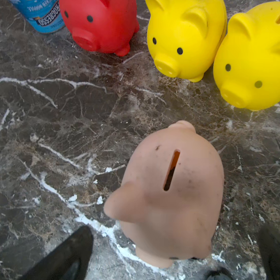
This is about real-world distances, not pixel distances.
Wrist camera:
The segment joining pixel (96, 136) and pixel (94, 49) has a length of 4.9 inches.
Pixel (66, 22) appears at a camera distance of 10.6 inches.
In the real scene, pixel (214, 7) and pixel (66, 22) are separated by 8.2 inches, point to point.
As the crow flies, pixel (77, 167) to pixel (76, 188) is 1.1 inches.
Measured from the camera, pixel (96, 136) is 11.0 inches away.
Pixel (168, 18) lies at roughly 7.4 inches from the camera.
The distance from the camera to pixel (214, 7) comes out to 7.1 inches.
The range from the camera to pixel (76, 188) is 10.3 inches.
